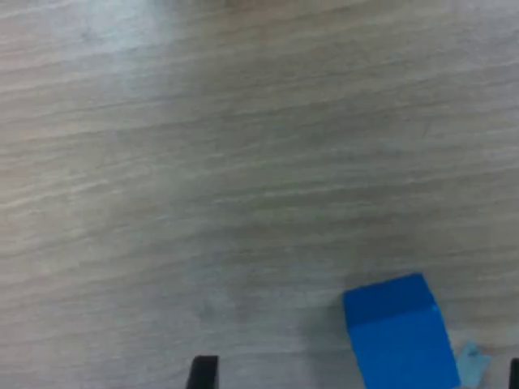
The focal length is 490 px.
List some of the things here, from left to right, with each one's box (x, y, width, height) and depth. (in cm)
- blue cube: [343, 274, 118, 115]; 13.7 cm
- light blue scrap: [457, 341, 34, 48]; 16.3 cm

